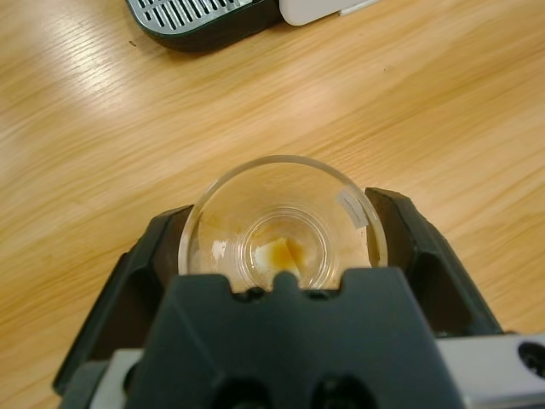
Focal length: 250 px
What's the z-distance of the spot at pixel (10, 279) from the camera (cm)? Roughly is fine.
Roughly 17 cm

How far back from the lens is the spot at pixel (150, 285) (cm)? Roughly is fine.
Roughly 8 cm

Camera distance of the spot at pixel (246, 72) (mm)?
Roughly 186 mm

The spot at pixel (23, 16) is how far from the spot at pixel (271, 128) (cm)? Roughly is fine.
Roughly 24 cm

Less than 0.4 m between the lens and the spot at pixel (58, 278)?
Yep

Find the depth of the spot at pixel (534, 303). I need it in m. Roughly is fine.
Roughly 0.16 m

